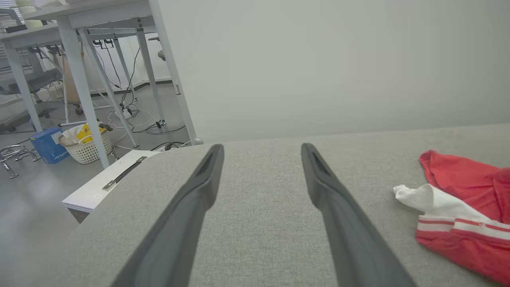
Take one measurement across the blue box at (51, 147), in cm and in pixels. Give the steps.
Actual span ≈ 21.3 cm
Edge pixels: (43, 130), (58, 161)
Apparent span = √((58 - 43)² + (161 - 130)²) = 34 px
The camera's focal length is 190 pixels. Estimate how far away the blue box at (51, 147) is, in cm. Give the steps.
Depth = focal length · actual span / apparent span = 190 · 21.3 / 34 = 119.0 cm
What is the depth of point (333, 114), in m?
0.65
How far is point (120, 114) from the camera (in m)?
1.21
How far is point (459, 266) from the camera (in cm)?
18.0
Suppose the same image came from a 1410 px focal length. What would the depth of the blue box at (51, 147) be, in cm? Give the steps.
Depth = focal length · actual span / apparent span = 1410 · 21.3 / 34 = 883.3 cm
